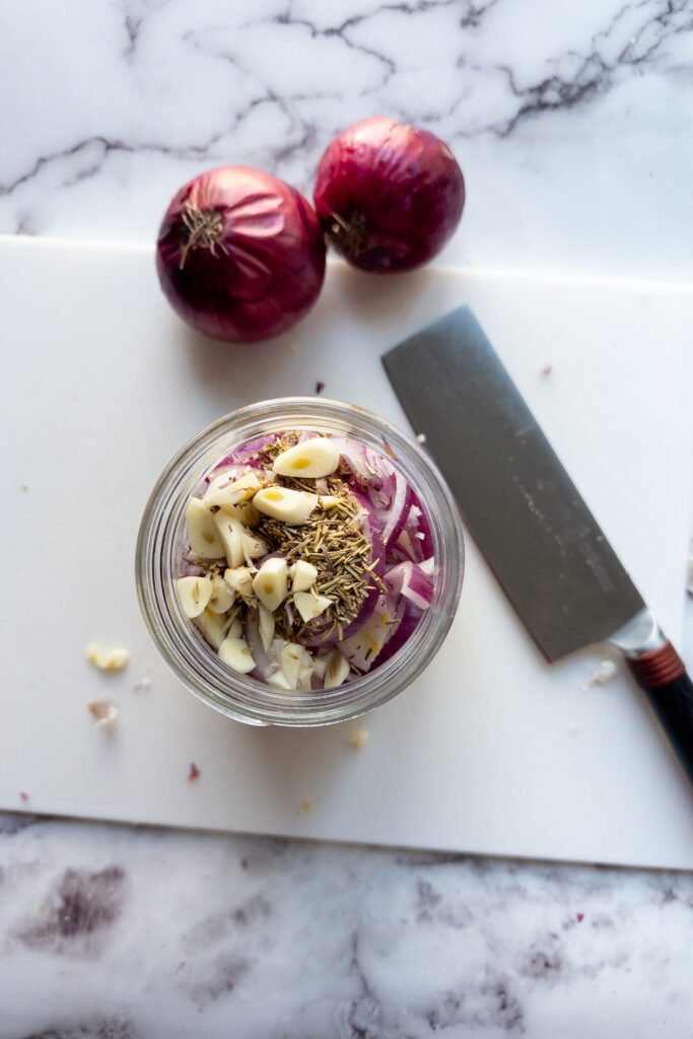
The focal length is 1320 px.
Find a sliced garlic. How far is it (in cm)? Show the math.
Pixel: (308, 459)
Edges: (272, 467), (339, 453)
Apparent size = √((339 − 272)² + (467 − 453)²) = 68 px
Actual size ≈ 2.2 cm
Depth = focal length × actual size ÷ apparent size = 1320 × 2.2 ÷ 68 = 42.7 cm
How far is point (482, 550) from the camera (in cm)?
49.9
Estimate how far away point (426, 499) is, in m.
0.455
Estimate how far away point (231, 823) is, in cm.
51.0
